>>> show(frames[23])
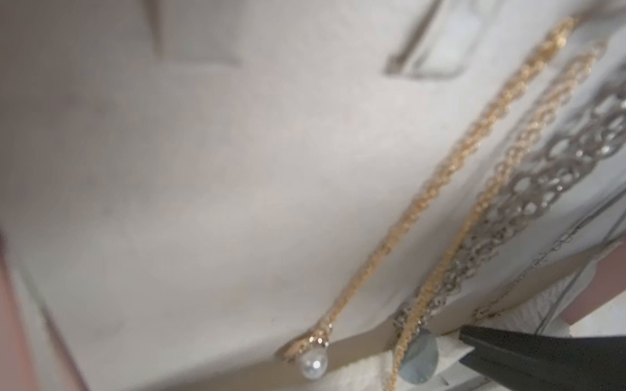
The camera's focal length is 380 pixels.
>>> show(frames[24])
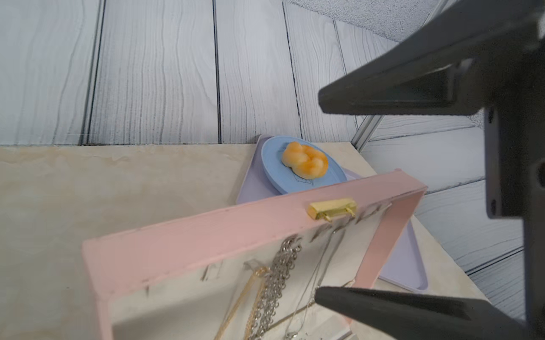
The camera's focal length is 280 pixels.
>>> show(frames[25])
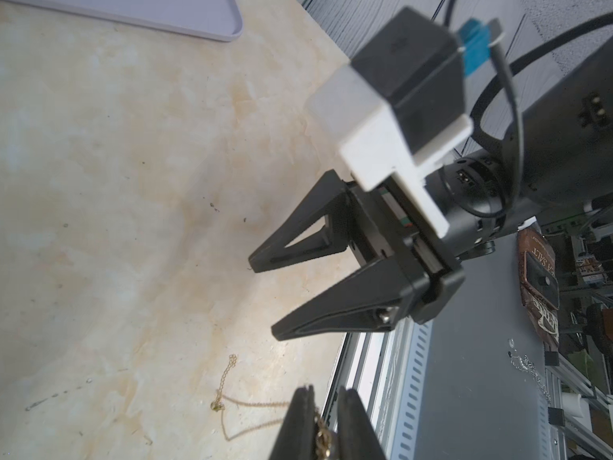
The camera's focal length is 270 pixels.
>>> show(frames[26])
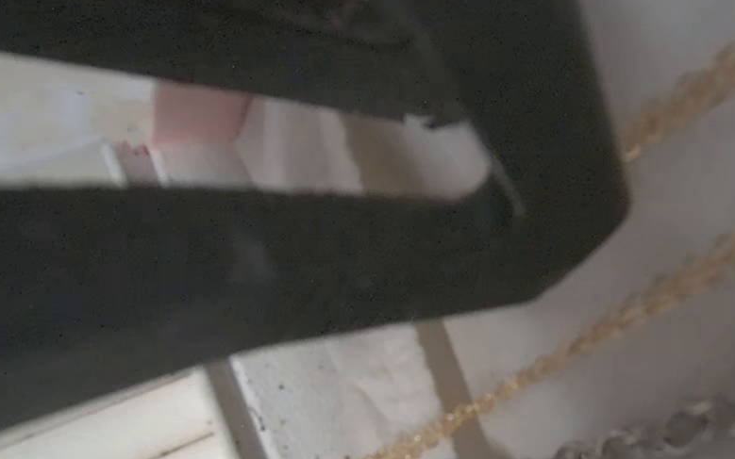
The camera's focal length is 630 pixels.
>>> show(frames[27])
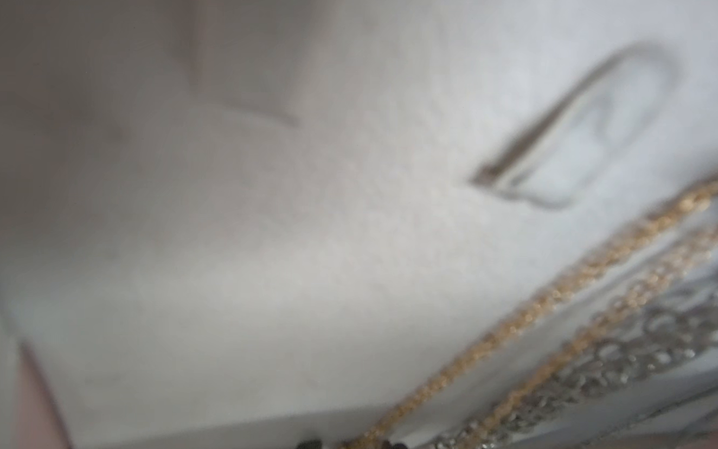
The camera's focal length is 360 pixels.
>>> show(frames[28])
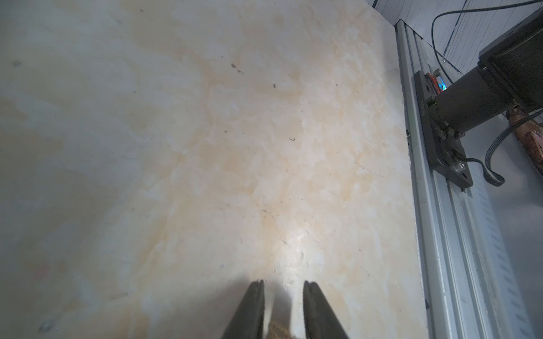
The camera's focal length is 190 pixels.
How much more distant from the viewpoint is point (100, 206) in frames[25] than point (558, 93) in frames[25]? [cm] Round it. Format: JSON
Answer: {"estimate_cm": 11}
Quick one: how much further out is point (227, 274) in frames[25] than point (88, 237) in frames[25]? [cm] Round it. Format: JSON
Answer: {"estimate_cm": 5}
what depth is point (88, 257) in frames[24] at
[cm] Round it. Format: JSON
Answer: {"estimate_cm": 10}
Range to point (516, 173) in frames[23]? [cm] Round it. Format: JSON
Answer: {"estimate_cm": 8}
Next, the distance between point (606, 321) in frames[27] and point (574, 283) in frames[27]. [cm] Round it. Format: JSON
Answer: {"estimate_cm": 2}
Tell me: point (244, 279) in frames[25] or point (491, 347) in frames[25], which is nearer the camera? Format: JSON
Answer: {"estimate": "point (244, 279) in frames[25]"}
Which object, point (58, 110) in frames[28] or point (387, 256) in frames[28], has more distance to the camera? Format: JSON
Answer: {"estimate": "point (387, 256) in frames[28]"}
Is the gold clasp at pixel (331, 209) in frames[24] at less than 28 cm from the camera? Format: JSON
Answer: {"estimate": true}
